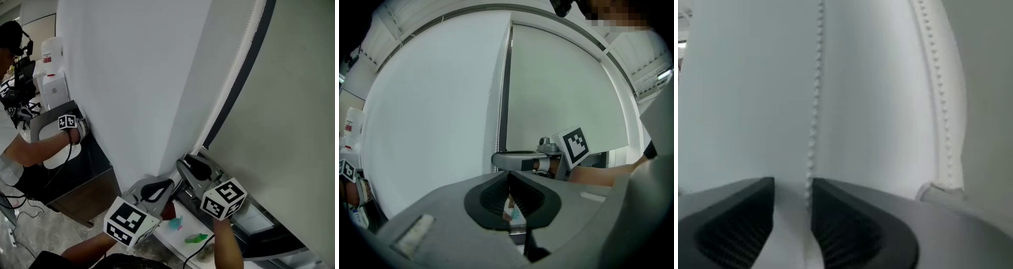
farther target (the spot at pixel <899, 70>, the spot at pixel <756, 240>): The spot at pixel <899, 70>.
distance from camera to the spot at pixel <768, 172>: 4.6 inches.
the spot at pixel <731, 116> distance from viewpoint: 4.3 inches.
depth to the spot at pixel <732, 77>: 4.2 inches.
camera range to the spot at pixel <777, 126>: 4.6 inches.
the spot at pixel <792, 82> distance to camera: 4.6 inches.
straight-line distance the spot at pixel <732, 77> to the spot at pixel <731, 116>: 1.1 inches.
